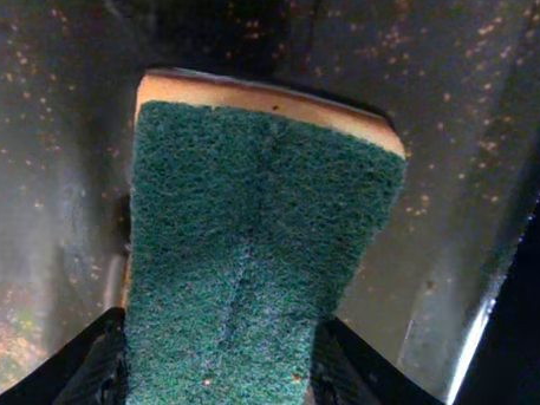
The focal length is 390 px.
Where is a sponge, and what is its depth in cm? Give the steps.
Position in the image: (266, 187)
Opposite edges: (132, 237), (361, 256)
Size in the image = √((361 − 132)² + (256 − 237)²) = 230 px
True size ≈ 4.7 cm
Depth = focal length × true size ÷ size in the image = 390 × 4.7 ÷ 230 = 8.0 cm
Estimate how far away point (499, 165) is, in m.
0.099
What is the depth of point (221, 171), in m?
0.072
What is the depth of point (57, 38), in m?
0.088
